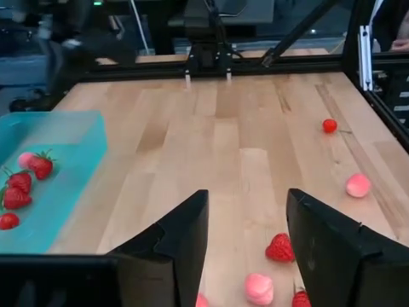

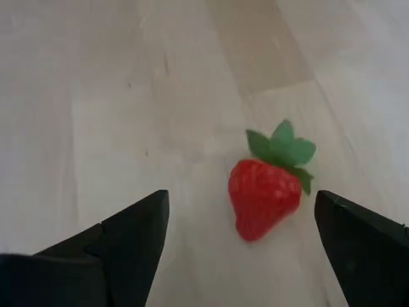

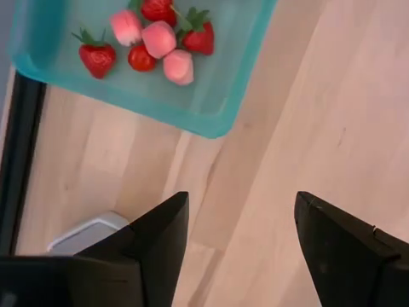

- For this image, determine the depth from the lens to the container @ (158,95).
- 0.286 meters
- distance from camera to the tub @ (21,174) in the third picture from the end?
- 0.457 meters
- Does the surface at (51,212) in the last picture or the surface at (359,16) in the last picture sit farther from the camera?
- The surface at (51,212) in the last picture
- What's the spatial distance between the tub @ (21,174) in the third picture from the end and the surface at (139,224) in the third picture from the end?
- 0.229 meters
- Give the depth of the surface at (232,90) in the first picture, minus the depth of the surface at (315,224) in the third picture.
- 0.602 meters
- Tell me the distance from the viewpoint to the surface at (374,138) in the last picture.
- 0.291 meters
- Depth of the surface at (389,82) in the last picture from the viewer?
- 0.280 meters
